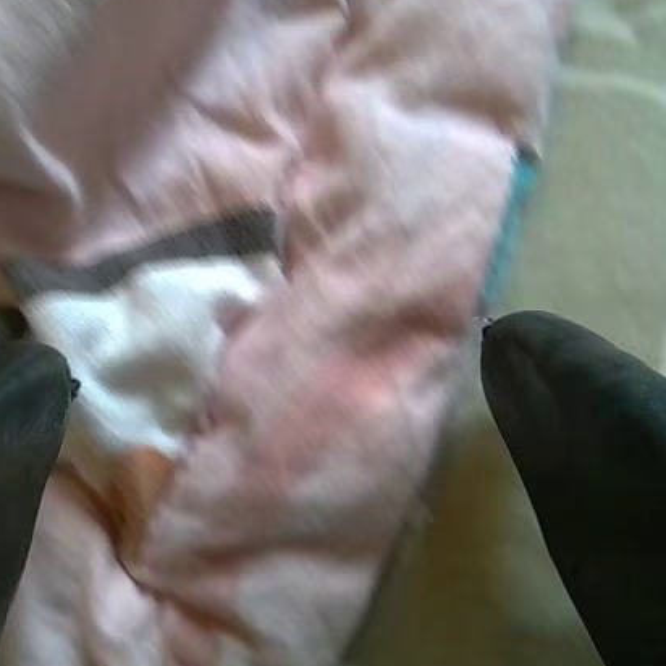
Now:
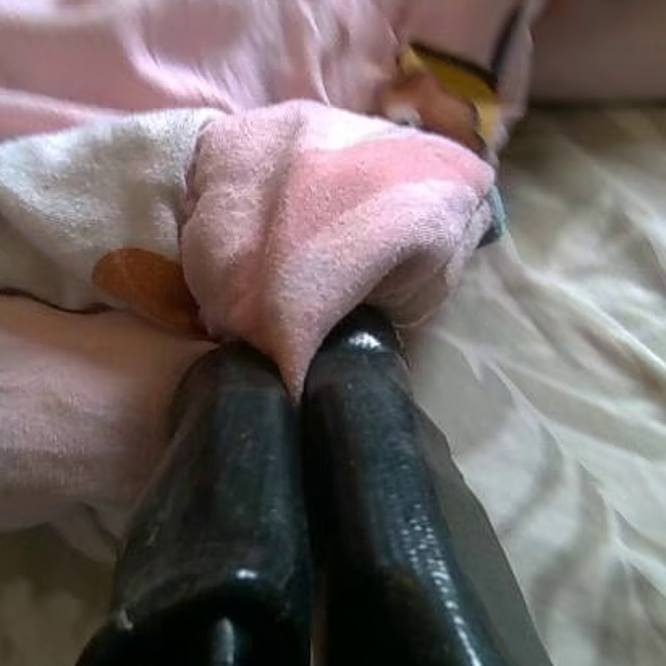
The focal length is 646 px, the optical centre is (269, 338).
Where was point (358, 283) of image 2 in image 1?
moved
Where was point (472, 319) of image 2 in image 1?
out of view
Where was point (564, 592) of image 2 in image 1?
out of view
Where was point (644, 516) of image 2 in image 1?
out of view
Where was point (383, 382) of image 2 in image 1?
on the gripper
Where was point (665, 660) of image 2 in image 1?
out of view
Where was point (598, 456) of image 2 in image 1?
out of view
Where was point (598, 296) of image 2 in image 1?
out of view
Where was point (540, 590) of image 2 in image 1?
out of view
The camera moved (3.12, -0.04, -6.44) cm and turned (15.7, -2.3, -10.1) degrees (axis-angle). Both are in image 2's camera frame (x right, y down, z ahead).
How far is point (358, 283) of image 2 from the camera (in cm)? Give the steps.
Same point in image 1: it moved, so can't triangulate
Depth by eye ≈ 7.8 cm
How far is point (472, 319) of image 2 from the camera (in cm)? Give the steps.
Same point in image 1: out of view, so can't triangulate
Depth by eye ≈ 20.0 cm
